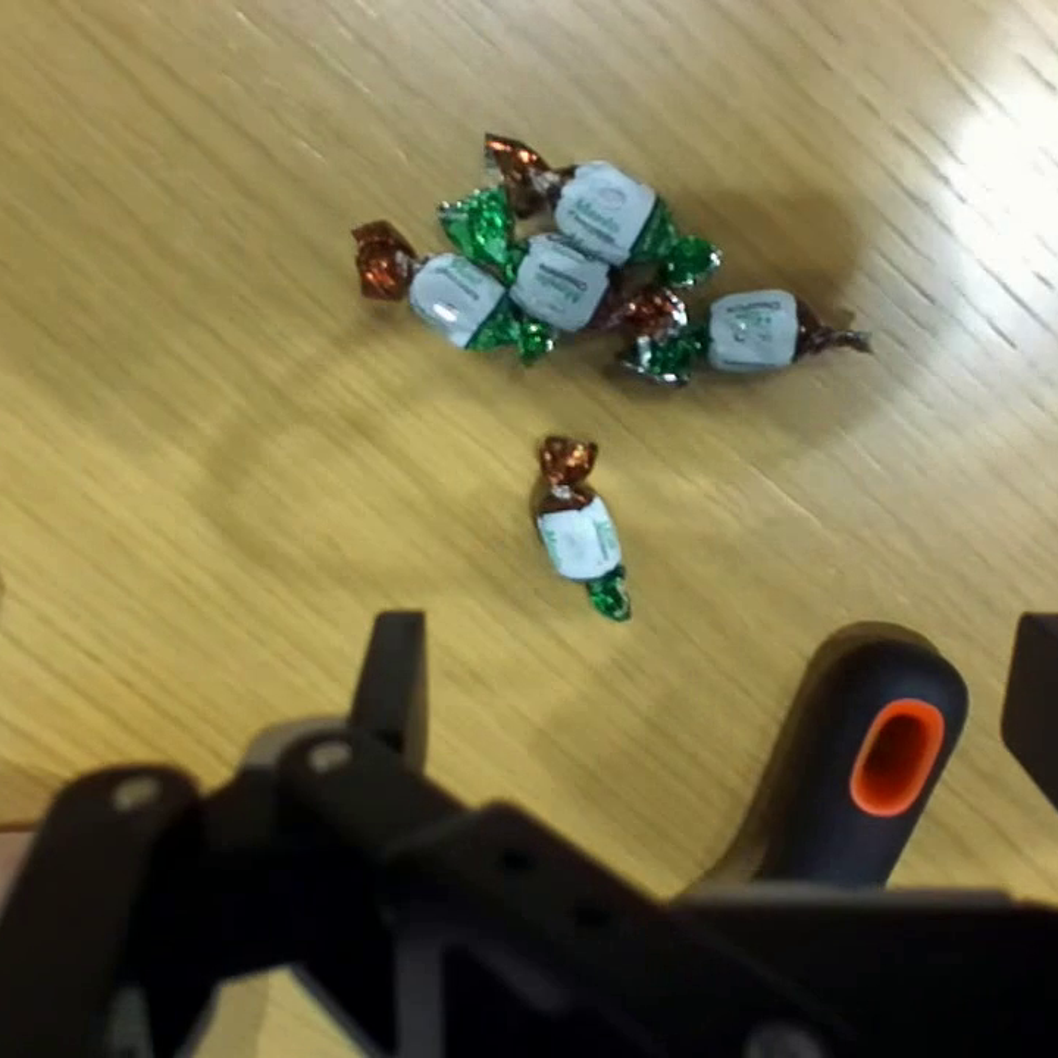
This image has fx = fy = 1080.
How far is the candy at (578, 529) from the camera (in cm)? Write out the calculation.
Physical size ≈ 2.0 cm
Endpoints: (542, 538), (612, 522)
Size in pixels = √((612 − 542)² + (538 − 522)²) = 72 px
Distance from the camera = focal length × physical size ÷ size in pixels = 1080 × 2.0 ÷ 72 = 30.0 cm
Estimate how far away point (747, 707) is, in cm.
32.7
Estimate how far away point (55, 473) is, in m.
0.32
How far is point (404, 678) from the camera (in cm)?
13.4
